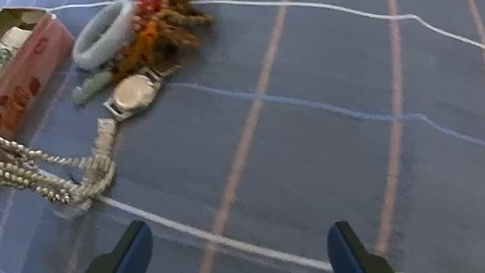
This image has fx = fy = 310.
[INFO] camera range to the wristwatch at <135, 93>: 21 cm
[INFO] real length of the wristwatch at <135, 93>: 6 cm
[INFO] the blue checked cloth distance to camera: 18 cm
